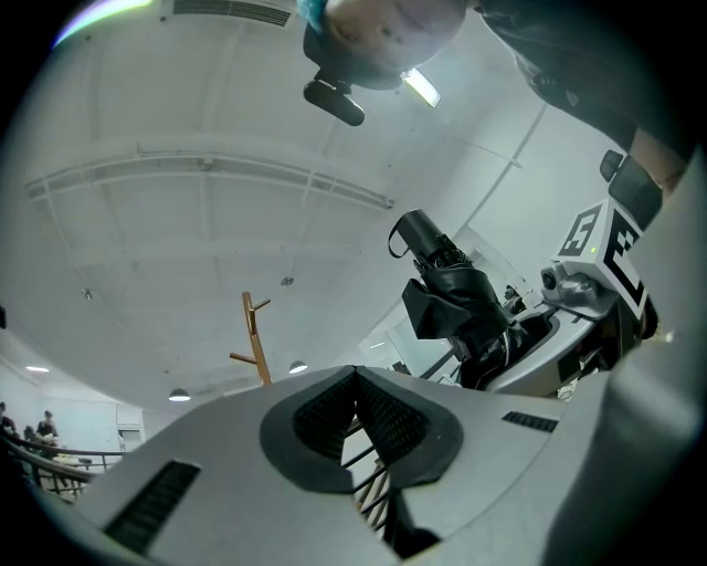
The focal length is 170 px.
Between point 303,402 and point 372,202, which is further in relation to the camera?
point 372,202

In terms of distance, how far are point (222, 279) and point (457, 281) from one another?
3315 millimetres

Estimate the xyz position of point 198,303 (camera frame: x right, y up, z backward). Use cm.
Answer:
(-293.2, -36.5, -248.4)

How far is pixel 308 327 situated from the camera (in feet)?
15.186

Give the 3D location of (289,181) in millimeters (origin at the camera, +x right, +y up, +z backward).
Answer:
(-778, 1264, -1799)

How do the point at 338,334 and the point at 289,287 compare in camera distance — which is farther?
the point at 338,334

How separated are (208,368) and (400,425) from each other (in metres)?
6.335

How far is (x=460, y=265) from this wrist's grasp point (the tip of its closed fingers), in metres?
0.108

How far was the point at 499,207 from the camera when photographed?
81.20 inches

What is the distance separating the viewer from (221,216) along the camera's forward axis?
179.0 centimetres

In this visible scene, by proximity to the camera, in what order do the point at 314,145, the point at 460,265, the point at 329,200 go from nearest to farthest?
the point at 460,265 < the point at 314,145 < the point at 329,200

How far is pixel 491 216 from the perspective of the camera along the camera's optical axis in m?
2.362

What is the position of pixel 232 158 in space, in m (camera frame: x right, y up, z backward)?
(-1.237, 1.292, -1.248)

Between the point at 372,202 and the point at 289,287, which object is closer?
the point at 372,202

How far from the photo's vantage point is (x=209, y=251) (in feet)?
6.614

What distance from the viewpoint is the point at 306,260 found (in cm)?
310.3

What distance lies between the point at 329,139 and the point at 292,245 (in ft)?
5.584

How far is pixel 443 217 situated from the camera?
6.983 feet

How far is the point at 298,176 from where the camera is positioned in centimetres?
179.6

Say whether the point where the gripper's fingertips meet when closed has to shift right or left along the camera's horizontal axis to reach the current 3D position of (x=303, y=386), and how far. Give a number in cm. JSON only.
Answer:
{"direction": "left", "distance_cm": 3.3}

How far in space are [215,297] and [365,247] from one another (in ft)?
10.153

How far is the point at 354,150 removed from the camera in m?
1.842

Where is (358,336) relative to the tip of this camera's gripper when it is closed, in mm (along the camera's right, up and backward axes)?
(112, -1144, -3596)

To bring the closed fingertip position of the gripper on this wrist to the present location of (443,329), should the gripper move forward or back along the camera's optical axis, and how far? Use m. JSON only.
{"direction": "forward", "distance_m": 0.021}

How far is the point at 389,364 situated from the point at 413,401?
5.097 metres

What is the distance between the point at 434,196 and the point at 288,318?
4104 mm

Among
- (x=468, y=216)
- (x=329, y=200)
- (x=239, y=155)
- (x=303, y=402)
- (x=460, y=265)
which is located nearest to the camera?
(x=303, y=402)
